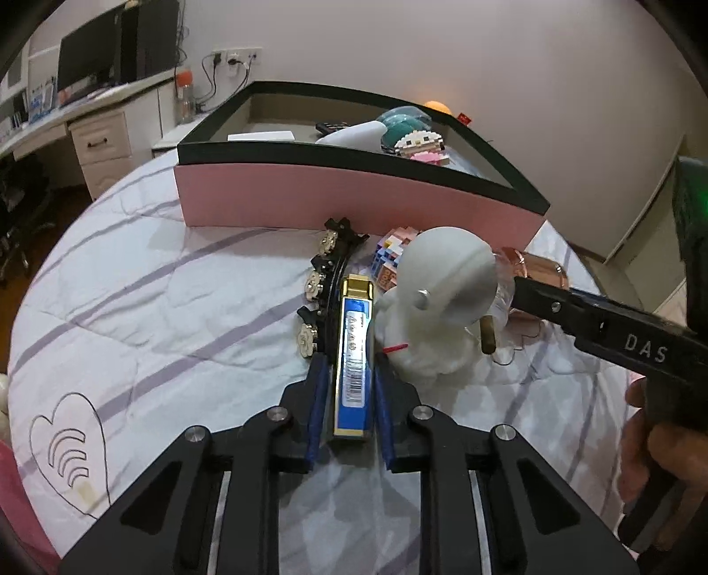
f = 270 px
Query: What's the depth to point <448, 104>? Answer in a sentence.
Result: Relative to the camera, point <448, 104> sits at a depth of 1.068 metres.
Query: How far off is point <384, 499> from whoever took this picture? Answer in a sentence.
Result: The distance between the lens and point <384, 499> is 0.086 metres.
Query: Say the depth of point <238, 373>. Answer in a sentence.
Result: Seen from the camera, point <238, 373> lies at a depth of 0.109 metres.
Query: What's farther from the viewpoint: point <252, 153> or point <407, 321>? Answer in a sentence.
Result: In terms of distance to the camera, between point <252, 153> and point <407, 321> the larger belongs to point <252, 153>.
